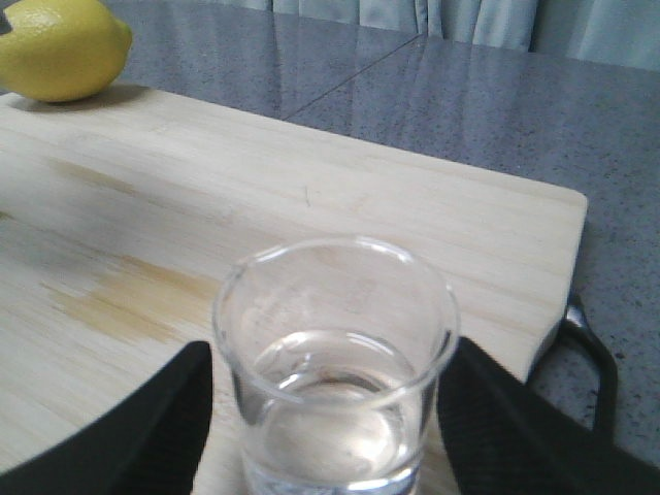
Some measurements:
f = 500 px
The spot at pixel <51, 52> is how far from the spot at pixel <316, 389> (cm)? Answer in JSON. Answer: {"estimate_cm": 27.5}
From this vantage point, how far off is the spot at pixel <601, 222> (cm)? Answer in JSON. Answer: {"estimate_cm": 27.2}
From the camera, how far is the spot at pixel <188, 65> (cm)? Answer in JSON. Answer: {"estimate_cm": 46.9}
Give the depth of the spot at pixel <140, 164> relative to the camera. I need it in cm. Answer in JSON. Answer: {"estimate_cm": 27.2}
